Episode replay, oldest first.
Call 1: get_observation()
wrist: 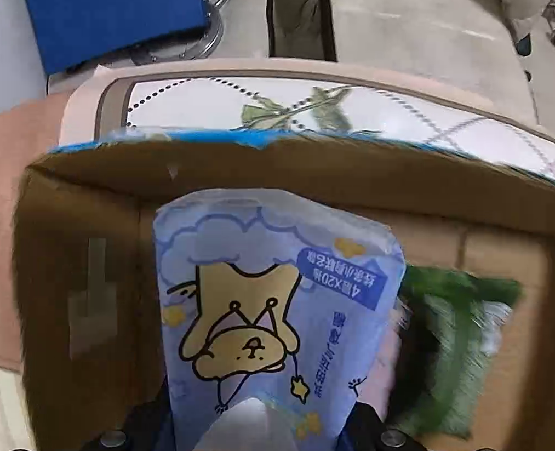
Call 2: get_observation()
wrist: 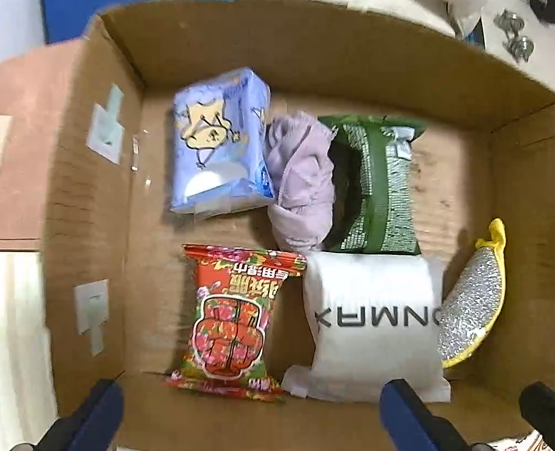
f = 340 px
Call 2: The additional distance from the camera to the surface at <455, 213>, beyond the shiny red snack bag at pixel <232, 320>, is 6.0 cm.
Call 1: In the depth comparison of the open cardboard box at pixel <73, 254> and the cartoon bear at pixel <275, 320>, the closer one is the cartoon bear.
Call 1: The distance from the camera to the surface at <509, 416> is 18.8 cm.
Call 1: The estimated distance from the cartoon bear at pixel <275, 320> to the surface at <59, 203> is 9.6 cm.
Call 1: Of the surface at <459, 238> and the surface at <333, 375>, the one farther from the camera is the surface at <459, 238>.
